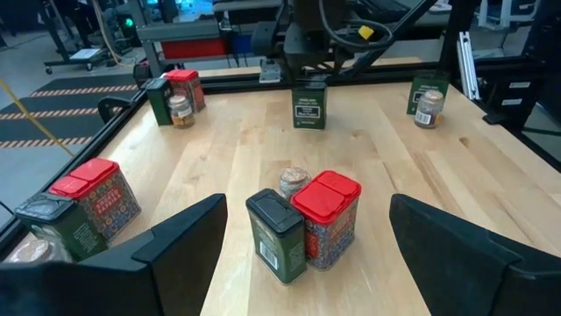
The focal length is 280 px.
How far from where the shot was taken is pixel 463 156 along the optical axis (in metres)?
0.434

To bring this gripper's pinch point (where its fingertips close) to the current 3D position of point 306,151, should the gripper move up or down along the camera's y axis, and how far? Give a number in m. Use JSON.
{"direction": "up", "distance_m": 0.035}

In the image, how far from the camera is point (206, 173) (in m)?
0.444

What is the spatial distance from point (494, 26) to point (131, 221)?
3.072m

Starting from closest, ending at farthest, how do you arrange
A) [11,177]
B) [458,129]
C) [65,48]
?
[458,129], [11,177], [65,48]

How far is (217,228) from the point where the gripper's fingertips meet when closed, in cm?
3.5

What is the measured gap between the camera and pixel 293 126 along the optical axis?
1.767 feet

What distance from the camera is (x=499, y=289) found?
0.197 feet

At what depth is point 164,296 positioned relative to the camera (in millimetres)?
61

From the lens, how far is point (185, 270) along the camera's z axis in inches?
2.79

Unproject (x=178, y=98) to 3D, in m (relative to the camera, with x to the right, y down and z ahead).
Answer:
(-0.201, -0.120, 0.546)

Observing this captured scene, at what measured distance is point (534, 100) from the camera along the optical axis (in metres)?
0.686

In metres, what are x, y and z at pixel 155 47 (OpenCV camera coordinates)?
(-1.054, -0.935, 2.337)

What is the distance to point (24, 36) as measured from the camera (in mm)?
4783

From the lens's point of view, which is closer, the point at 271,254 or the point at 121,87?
the point at 271,254

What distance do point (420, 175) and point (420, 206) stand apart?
1.156ft

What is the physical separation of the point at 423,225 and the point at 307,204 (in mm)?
181

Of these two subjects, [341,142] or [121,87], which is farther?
[121,87]

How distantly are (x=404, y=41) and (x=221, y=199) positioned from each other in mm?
995

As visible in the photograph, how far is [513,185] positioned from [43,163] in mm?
2636

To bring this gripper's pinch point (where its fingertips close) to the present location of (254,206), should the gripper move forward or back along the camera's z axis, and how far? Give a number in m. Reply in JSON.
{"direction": "forward", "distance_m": 0.159}

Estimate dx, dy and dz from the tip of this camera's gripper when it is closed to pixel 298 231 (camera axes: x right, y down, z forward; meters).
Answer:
(0.004, 0.043, 0.144)

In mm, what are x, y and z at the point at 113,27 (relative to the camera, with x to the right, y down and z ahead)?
(-2508, -1972, 4165)

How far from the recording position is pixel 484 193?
368mm

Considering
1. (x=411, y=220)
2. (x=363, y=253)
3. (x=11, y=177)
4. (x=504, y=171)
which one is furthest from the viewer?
(x=11, y=177)

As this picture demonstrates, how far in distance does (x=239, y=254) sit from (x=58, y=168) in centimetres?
224.9

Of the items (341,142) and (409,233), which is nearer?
(409,233)
